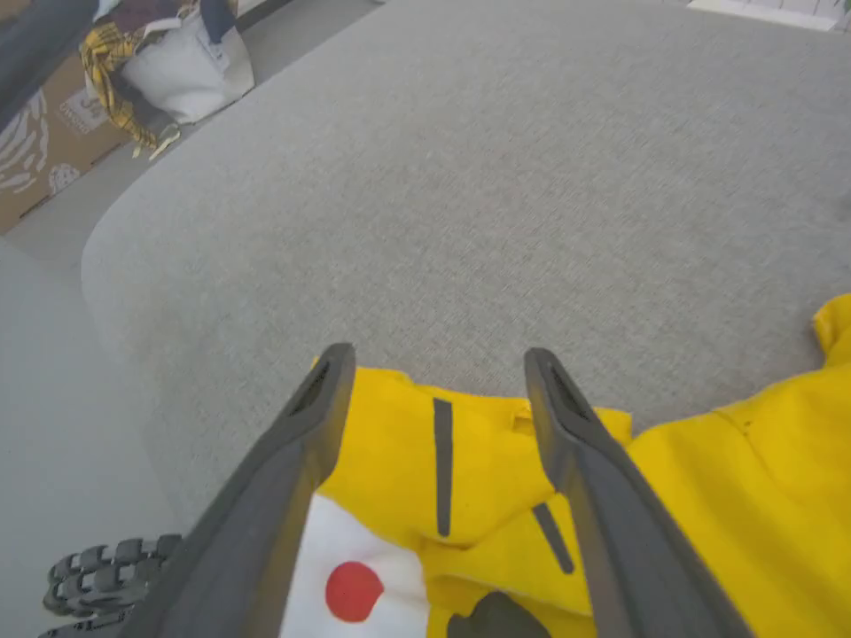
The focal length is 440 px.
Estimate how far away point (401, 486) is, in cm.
15.1
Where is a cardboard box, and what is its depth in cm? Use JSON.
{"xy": [58, 136], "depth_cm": 126.2}
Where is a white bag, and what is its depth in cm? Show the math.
Pixel: (192, 73)
Opposite edges: (150, 102), (240, 37)
Apparent size = sqrt((240 - 150)^2 + (102 - 37)^2) = 111 px
Actual size: about 33.6 cm
Depth = focal length * actual size / apparent size = 440 * 33.6 / 111 = 133.2 cm
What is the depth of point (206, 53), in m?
1.207
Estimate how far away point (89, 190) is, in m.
1.393
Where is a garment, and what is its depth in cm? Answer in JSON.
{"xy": [802, 479], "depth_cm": 11.8}
